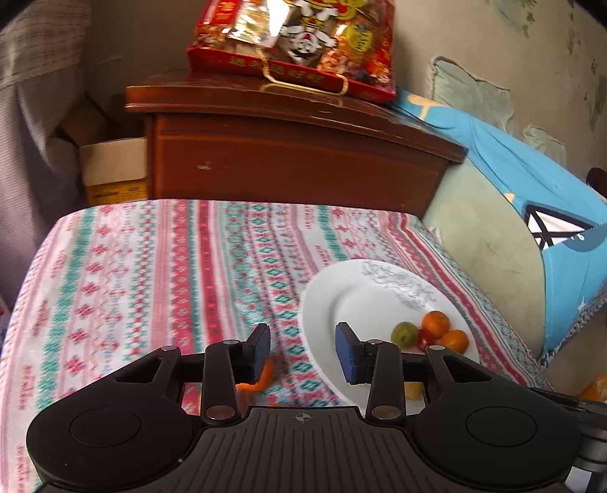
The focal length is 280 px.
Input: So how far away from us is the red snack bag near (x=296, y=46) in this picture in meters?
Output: 0.386 m
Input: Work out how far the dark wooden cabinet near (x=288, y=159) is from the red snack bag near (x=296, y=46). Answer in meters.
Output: 0.253 m
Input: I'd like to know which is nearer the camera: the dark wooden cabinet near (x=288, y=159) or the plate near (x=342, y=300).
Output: the plate
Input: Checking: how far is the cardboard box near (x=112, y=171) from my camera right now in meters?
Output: 0.366 m
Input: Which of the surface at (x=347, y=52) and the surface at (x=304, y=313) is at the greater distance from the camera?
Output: the surface at (x=347, y=52)
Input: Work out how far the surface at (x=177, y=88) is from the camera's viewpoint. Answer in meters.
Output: 0.227 m
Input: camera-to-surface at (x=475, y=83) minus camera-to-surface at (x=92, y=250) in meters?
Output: 0.335 m
